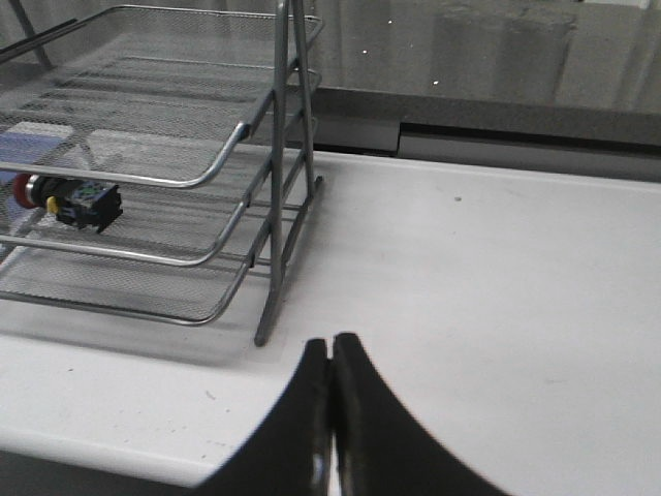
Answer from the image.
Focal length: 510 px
Which one is more in the foreground, the surface at x=564, y=450 or the rack near x=156, y=124? Answer: surface at x=564, y=450
Is the surface at x=569, y=313 further back in the scene than the surface at x=132, y=459? Answer: Yes
distance from the surface at x=522, y=351 to the rack near x=156, y=124? In centimetres, please. Leave out the unit. Answer: 36.4
What depth does the camera see the button near x=75, y=199 at? In centimetres, please. Leave out the unit. Answer: 39.0
What depth would a depth sensor at the camera report for the surface at x=61, y=144? In centimetres, please. Leave out the unit. Answer: 39.7
